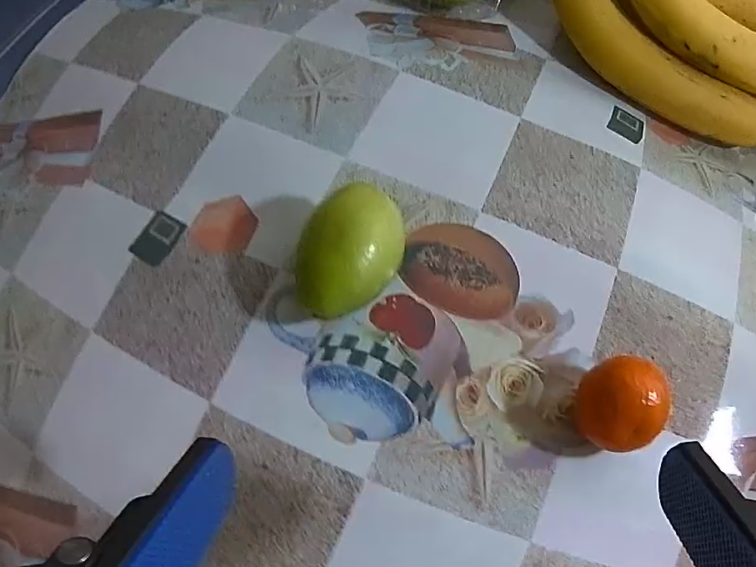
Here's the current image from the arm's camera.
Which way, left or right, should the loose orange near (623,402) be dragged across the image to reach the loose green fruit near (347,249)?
Left
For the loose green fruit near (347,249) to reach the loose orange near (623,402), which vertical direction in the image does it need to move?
Down
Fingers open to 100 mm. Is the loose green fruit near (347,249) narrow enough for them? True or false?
True
